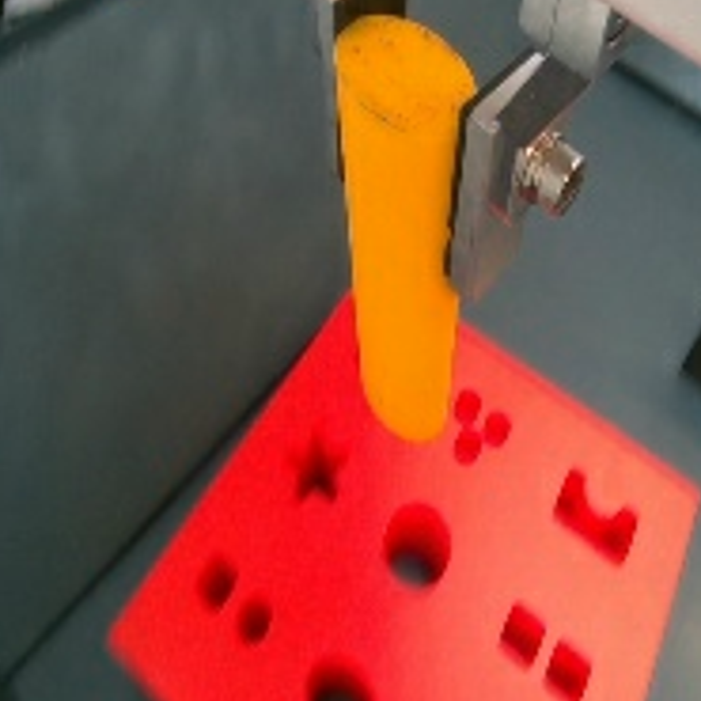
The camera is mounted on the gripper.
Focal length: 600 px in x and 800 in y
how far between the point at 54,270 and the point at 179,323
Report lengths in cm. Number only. 7.4
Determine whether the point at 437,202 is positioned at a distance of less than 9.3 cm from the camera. nope
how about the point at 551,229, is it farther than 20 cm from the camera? yep
